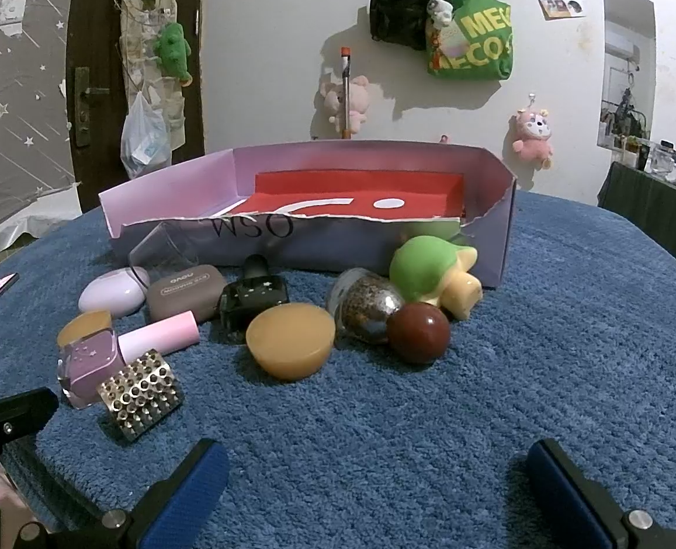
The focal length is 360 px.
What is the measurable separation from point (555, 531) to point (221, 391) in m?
0.134

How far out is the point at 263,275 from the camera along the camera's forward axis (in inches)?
8.15

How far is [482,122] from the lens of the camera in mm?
1311

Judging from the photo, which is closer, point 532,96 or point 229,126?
point 532,96

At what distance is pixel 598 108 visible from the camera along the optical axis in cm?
114.1

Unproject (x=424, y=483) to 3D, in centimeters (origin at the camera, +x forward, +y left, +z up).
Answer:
(9.4, -2.6, -6.4)

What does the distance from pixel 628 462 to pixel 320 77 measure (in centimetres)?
157.4

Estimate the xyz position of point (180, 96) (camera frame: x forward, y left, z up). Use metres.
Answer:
(1.236, 0.647, 0.748)

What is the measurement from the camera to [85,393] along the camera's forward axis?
0.130 meters

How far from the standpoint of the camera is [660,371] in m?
0.122

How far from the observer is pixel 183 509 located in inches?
2.75

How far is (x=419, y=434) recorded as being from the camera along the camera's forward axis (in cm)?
11.3

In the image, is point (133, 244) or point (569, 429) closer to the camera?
point (569, 429)

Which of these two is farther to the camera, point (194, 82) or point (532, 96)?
point (194, 82)

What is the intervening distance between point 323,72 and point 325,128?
25.5cm

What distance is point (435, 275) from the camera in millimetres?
165

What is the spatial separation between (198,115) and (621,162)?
74.45 inches

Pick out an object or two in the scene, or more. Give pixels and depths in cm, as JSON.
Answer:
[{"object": "blue towel", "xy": [435, 404], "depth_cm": 12.5}]
